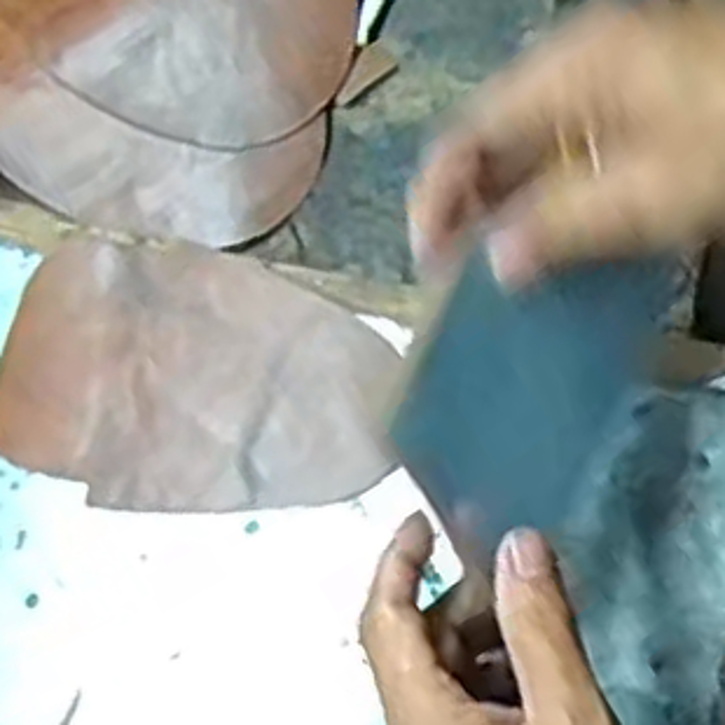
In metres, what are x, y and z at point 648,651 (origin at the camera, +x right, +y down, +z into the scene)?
(0.098, 0.099, 0.465)

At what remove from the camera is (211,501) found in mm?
518

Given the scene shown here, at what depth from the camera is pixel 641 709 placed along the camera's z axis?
0.46m

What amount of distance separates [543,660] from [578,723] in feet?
0.07

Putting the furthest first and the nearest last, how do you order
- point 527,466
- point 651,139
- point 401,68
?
point 401,68, point 527,466, point 651,139

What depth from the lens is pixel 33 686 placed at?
0.51 meters

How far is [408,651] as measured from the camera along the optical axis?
399mm

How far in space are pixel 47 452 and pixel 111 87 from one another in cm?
16.2

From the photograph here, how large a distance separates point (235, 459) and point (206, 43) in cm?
18.9

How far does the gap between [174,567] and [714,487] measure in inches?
7.82

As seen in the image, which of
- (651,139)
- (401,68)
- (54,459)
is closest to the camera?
(651,139)

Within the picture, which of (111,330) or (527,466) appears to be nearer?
(527,466)

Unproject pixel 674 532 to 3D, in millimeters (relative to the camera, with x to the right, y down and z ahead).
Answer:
(109, 59, 475)

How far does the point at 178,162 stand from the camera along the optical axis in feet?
1.92

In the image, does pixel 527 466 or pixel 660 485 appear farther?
pixel 660 485

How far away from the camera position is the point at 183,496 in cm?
52.2

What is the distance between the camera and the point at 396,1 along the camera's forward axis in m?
0.60

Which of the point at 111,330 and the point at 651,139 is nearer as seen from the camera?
the point at 651,139

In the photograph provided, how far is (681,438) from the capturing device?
0.48 m

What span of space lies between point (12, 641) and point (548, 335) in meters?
0.24

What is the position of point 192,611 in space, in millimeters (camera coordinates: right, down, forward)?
(-61, 91, 506)

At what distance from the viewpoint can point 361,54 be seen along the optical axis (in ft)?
1.96

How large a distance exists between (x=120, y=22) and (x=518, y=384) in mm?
282
